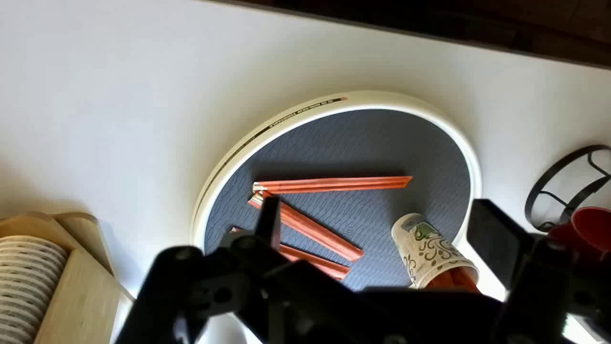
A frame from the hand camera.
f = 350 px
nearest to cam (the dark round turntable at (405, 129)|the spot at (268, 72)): spot at (268, 72)
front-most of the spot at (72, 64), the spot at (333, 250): spot at (72, 64)
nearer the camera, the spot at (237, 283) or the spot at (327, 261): spot at (237, 283)
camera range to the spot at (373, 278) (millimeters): 624
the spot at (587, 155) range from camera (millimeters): 587
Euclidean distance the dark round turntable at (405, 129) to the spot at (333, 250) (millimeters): 221
